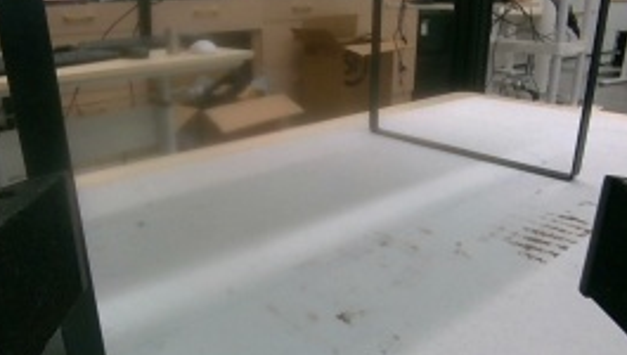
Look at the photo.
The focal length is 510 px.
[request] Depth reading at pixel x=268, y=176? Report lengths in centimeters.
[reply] The depth is 40 cm.
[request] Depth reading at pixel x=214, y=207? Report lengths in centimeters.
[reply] The depth is 34 cm.
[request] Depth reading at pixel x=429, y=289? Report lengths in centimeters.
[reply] The depth is 25 cm.
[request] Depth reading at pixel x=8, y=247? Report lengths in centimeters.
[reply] The depth is 7 cm.
